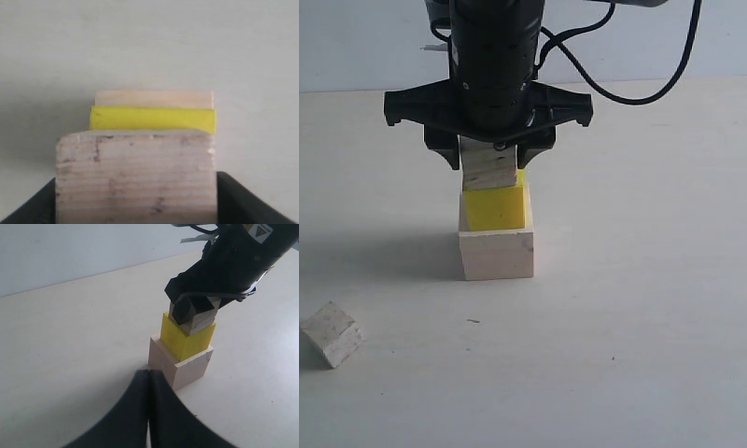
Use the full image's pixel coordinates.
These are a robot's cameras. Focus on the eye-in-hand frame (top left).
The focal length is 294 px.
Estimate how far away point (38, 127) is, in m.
0.294
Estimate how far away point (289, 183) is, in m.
0.270
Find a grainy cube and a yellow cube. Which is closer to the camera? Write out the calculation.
Grainy cube: pixel (135, 197), depth ≈ 9.3 cm
Yellow cube: pixel (152, 118), depth ≈ 14.3 cm
Compare the depths: 9.3 < 14.3
Answer: grainy cube
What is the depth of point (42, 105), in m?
0.294
